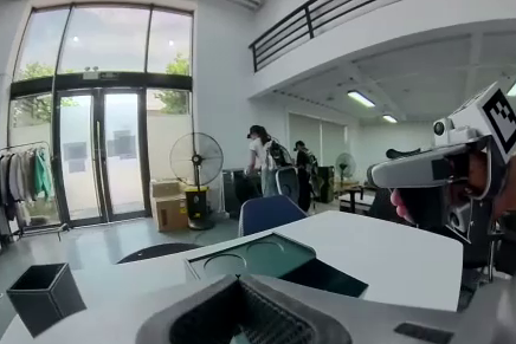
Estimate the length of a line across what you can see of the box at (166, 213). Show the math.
Actual size: about 53.1 cm
Edges: (152, 216), (186, 210)
Size in the image = sqrt((186 - 152)^2 + (216 - 210)^2) = 35 px
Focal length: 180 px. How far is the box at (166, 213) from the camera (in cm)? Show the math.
Distance = focal length * actual size / size in the image = 180 * 53.1 / 35 = 273.1 cm
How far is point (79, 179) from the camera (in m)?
2.569
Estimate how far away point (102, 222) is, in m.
2.838
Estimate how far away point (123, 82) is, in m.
2.677
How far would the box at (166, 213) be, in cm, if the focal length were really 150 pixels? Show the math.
Distance = focal length * actual size / size in the image = 150 * 53.1 / 35 = 227.6 cm
